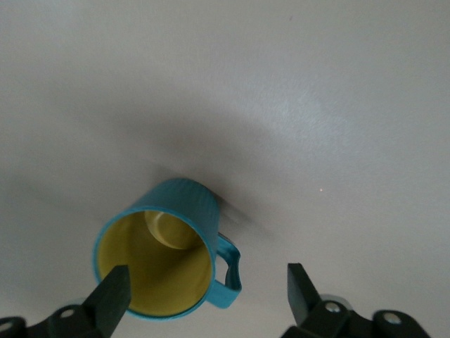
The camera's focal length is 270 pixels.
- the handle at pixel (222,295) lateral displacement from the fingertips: Right: 0.3 in
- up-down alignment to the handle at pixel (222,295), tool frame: Down: 1.9 in
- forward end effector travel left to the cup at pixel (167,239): 4.0 in
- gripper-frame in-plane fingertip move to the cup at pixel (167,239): Left: 1.8 in, down: 0.8 in
